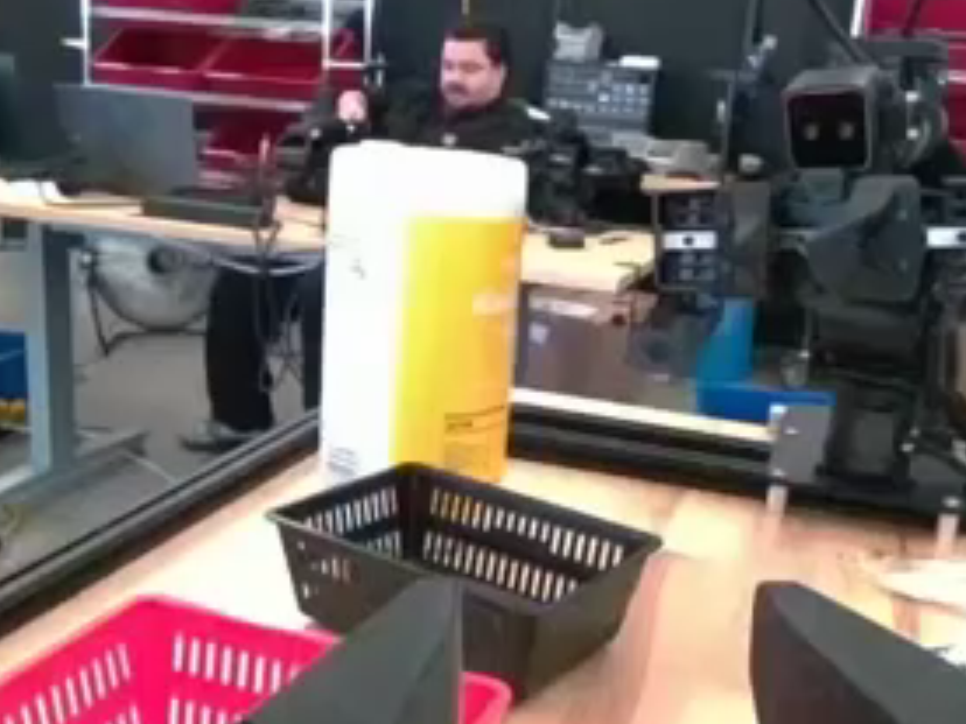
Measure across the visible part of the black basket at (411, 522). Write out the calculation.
Actual size: about 16.4 cm
Opposite edges: (273, 520), (618, 626)
Size in pixels = sqrt((618 - 273)^2 + (626 - 520)^2) = 361 px
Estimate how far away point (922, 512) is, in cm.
72.0
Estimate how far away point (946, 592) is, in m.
0.617
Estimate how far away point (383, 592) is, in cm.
50.2
